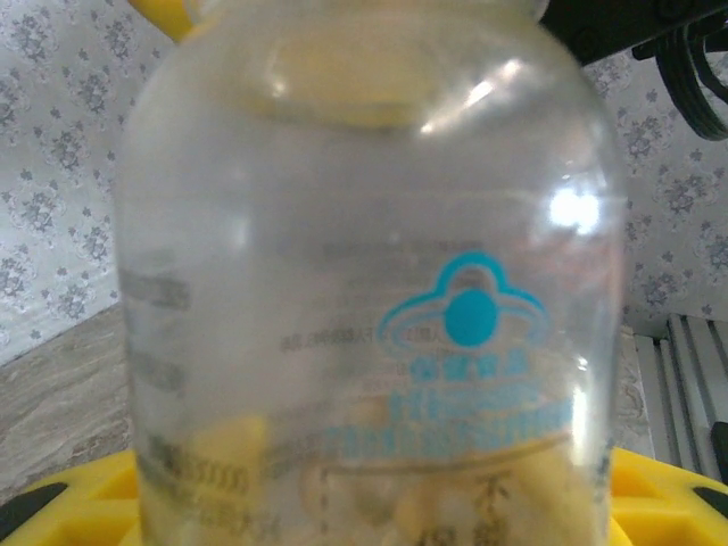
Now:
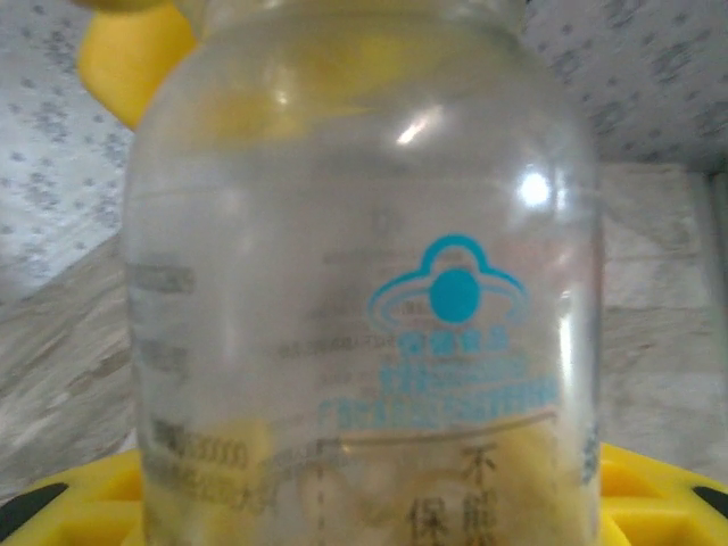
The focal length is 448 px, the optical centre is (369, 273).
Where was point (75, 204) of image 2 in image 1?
[42, 291]
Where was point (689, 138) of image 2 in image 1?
[638, 302]
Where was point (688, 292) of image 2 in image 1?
hidden
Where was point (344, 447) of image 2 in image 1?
moved
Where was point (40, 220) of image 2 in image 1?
[0, 305]
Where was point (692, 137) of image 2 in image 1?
[639, 302]
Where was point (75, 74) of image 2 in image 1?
[75, 170]
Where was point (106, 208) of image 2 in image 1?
[73, 298]
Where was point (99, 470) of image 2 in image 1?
on the gripper
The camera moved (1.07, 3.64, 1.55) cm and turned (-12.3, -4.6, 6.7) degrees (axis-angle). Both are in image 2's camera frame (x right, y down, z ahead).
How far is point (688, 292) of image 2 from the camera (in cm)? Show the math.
Same point in image 1: hidden, so can't triangulate
Depth by eye ≈ 36.8 cm
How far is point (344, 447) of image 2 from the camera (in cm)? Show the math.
Same point in image 1: it moved, so can't triangulate
Depth by eye ≈ 4.9 cm
